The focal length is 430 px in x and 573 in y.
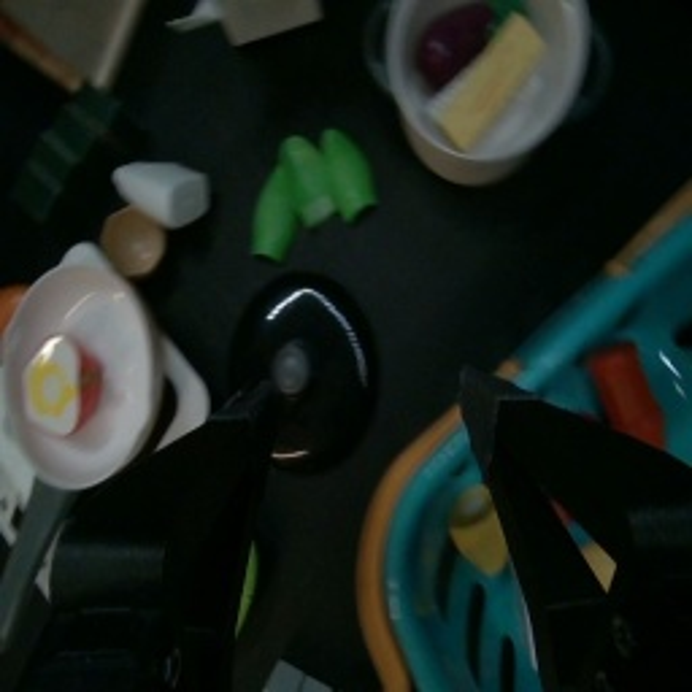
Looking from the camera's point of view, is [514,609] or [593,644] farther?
[514,609]

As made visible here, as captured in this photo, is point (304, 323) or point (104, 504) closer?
point (104, 504)

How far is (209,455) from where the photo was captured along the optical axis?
0.096m

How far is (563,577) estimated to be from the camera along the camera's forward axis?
104 mm

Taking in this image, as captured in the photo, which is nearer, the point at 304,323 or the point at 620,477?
the point at 620,477

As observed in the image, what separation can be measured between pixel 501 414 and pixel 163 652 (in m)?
0.087

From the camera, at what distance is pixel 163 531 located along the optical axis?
0.073m

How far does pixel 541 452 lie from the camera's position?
0.309 ft

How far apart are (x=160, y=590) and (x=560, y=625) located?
0.089 m

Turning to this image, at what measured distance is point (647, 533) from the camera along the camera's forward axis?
0.231 ft

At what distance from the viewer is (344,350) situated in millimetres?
317

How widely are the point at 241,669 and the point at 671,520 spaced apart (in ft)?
1.030

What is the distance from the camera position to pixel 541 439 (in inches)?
3.73

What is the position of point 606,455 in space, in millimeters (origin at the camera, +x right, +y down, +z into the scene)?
(52, 17, 85)

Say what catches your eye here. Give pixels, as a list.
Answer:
- small round pink-rimmed bowl [490, 77]

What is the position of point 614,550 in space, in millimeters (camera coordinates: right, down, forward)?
(46, 27, 73)

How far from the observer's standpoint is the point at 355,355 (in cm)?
31.7

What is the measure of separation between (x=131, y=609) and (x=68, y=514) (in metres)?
0.297
